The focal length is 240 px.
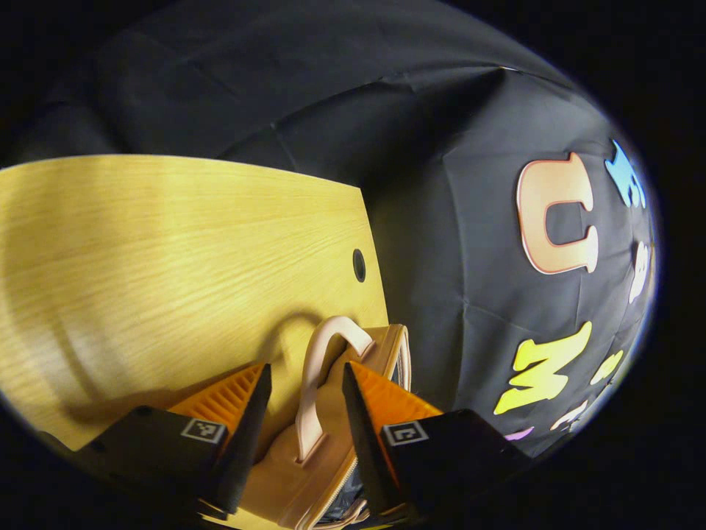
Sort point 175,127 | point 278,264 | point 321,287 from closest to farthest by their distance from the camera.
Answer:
point 278,264 < point 321,287 < point 175,127

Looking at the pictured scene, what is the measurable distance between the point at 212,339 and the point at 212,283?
0.037m

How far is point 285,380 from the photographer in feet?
0.511

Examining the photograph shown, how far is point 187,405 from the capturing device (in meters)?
0.066

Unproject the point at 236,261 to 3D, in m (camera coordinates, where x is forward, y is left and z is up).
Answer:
(0.132, 0.072, 0.002)

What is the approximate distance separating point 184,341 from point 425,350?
1.698ft

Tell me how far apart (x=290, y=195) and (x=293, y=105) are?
32.6 cm

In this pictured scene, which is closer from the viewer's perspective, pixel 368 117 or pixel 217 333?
pixel 217 333

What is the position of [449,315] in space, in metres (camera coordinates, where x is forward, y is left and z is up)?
(0.458, -0.209, -0.119)

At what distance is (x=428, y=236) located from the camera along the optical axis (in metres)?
0.427

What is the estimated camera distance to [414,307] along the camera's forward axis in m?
0.479

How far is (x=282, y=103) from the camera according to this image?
0.333 meters

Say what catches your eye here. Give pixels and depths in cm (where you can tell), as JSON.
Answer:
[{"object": "suitcase", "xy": [317, 471]}, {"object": "counter", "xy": [140, 258], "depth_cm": 7.2}]

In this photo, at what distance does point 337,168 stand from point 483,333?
0.509 metres

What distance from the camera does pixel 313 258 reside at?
0.226 metres

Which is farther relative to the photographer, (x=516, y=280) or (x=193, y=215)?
(x=516, y=280)

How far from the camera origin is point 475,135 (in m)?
0.333

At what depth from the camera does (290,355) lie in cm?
16.8
